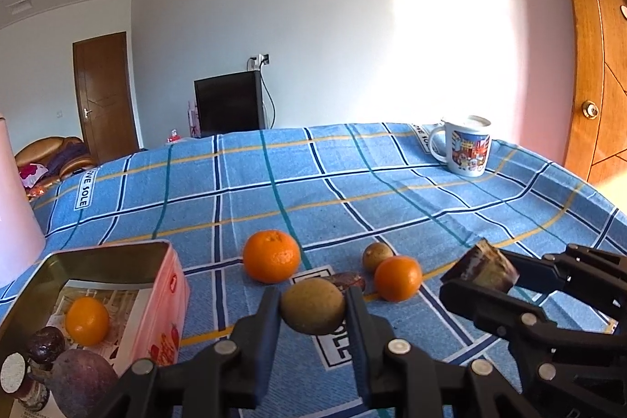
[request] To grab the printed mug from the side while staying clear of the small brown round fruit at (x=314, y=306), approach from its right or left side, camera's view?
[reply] right
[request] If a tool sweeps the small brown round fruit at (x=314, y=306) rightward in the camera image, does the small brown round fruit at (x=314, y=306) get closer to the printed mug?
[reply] yes
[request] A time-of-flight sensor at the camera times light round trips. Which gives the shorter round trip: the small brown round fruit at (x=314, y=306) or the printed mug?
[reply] the small brown round fruit
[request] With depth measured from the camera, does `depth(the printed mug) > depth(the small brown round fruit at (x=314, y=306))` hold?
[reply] yes
